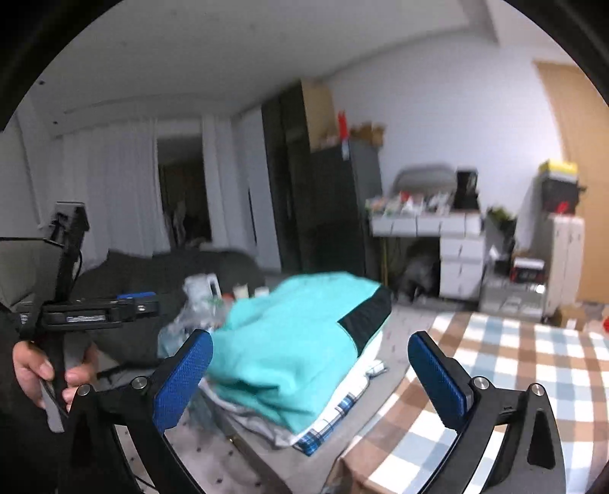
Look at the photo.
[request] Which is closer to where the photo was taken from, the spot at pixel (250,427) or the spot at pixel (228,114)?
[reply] spot at pixel (250,427)
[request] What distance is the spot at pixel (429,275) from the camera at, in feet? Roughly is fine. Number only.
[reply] 5
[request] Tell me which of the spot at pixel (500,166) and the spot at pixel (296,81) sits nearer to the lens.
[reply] spot at pixel (500,166)
